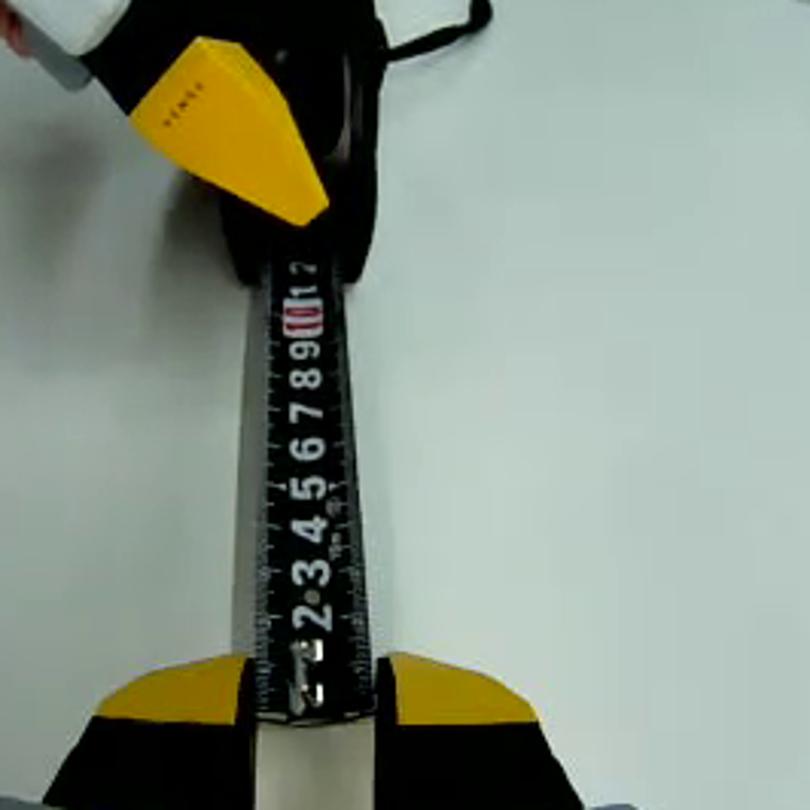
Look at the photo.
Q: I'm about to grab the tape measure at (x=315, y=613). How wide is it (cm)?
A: approx. 2.0 cm
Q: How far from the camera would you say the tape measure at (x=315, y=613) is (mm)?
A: approx. 115 mm
